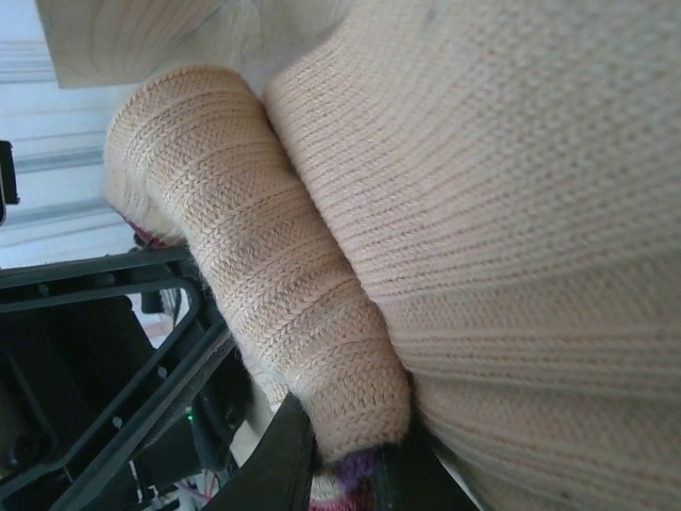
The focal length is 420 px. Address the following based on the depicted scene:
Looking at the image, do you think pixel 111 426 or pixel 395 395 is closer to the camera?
pixel 395 395

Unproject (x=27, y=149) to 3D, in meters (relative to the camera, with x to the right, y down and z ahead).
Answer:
(-0.410, -0.136, 0.547)

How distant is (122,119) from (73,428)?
79 millimetres

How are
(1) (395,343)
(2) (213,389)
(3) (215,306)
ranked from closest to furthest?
(1) (395,343), (3) (215,306), (2) (213,389)

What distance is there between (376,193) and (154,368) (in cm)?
7.0

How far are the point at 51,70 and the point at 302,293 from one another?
63.9cm

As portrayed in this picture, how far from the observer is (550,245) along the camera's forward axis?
5.3cm

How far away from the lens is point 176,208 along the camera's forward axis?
0.081m

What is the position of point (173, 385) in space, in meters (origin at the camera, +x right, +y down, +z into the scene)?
(-0.041, 0.033, 0.104)

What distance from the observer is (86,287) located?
10.2cm

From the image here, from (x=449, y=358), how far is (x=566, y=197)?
32mm

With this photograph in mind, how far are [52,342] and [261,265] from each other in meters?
0.073

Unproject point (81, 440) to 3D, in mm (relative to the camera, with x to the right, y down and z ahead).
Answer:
(-62, 45, 101)

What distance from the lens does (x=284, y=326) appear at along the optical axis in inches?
2.97

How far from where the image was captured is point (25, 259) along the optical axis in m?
0.581

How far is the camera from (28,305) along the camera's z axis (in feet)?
0.322

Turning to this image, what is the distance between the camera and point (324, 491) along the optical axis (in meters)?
0.074

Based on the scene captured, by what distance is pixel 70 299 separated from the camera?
0.326ft

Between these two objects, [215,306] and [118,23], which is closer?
[215,306]

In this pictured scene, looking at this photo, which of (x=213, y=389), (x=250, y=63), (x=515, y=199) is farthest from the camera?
(x=213, y=389)

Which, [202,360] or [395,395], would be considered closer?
[395,395]

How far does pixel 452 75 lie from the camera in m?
0.060
